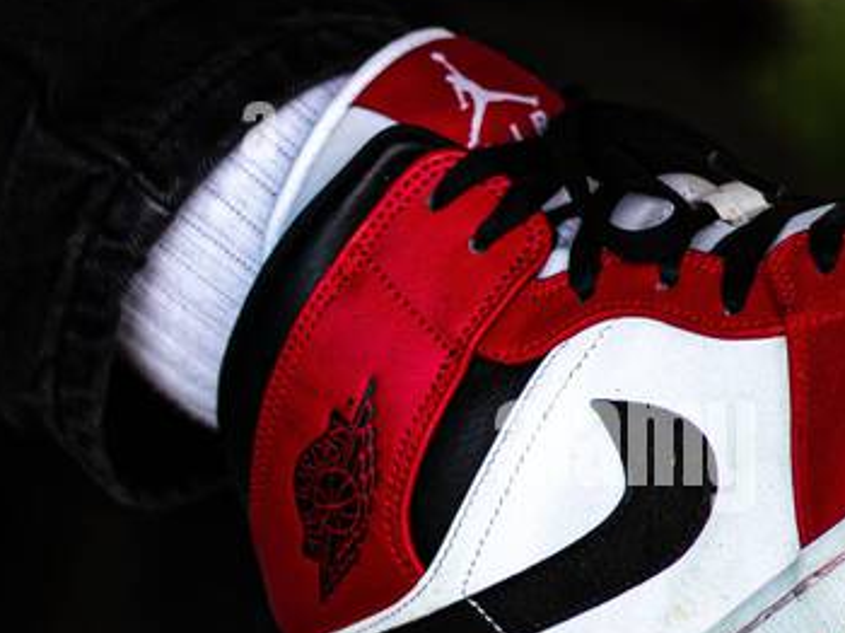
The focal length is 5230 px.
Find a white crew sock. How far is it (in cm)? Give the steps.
Location: (240, 233)
Edges: (146, 378), (426, 25)
Size in pixels = √((426 - 146)² + (378 - 25)²) = 451 px
Real size ≈ 9.4 cm
Distance = focal length × real size / size in pixels = 5230 × 9.4 / 451 = 109.0 cm
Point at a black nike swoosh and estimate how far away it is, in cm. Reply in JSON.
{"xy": [563, 571], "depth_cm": 109.0}
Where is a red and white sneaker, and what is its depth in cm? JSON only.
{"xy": [776, 433], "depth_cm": 108.1}
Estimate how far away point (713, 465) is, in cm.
108.5
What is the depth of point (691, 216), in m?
1.123
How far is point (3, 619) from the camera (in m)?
1.368
